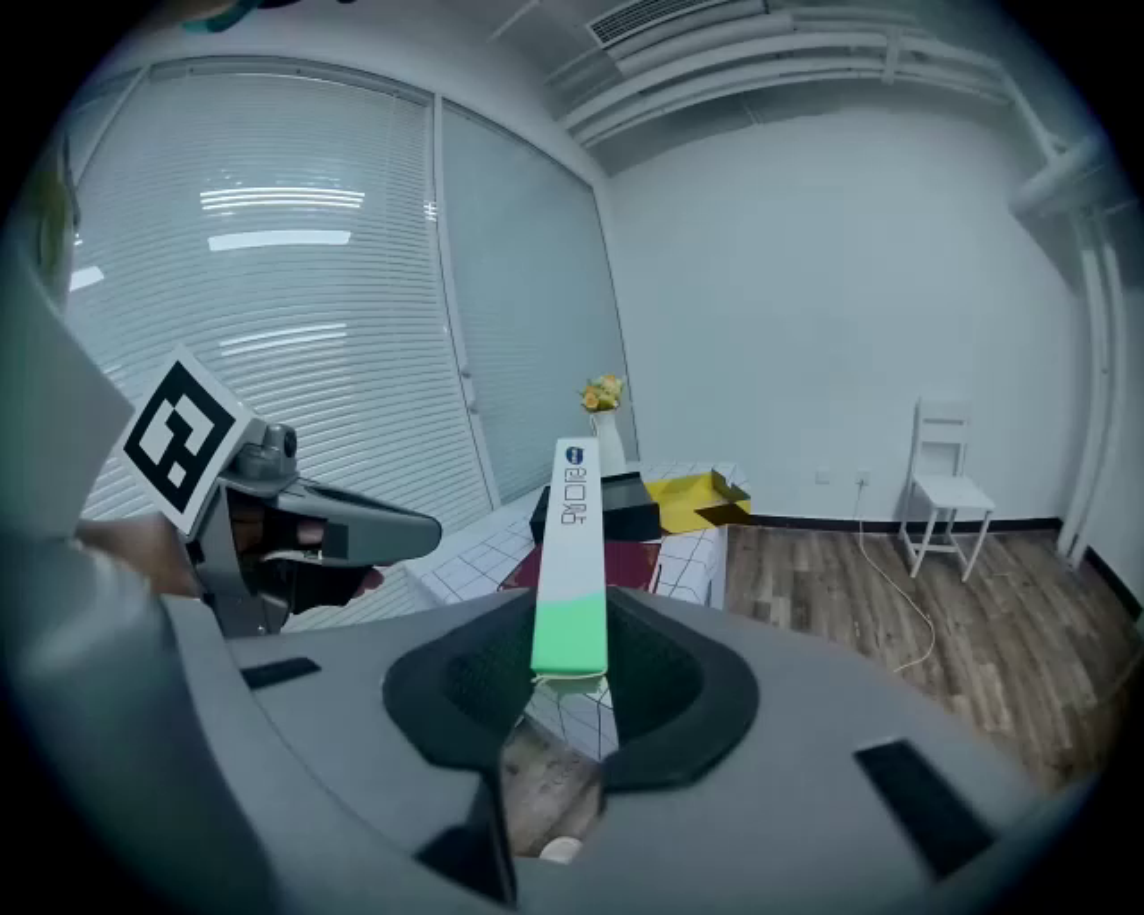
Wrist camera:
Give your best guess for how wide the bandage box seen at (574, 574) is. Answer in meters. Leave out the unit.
0.024

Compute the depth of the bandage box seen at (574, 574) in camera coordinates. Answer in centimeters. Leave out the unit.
9.7

